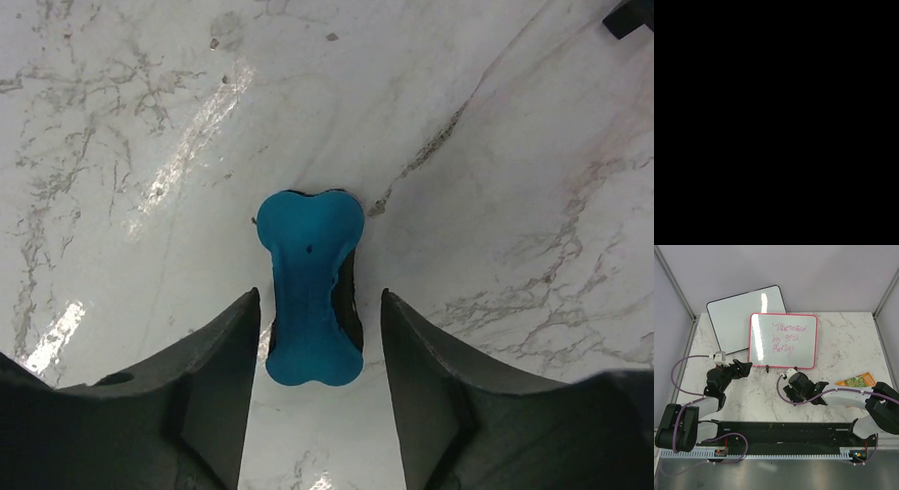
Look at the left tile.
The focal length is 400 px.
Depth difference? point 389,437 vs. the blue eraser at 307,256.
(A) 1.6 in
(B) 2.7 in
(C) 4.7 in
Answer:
(A)
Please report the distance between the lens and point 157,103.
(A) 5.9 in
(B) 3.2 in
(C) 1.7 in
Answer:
(A)
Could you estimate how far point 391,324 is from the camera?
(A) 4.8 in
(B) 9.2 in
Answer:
(A)
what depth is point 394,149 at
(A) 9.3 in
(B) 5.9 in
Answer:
(B)
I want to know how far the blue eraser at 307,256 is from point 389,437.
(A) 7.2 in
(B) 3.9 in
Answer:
(B)
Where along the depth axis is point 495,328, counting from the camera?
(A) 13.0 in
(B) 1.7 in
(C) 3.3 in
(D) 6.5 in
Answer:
(D)
